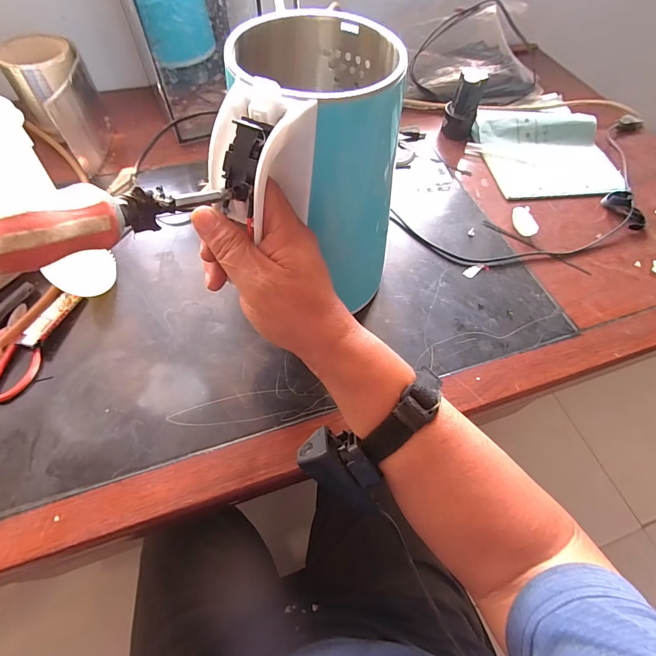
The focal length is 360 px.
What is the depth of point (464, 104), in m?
0.526
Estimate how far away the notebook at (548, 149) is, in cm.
54.9
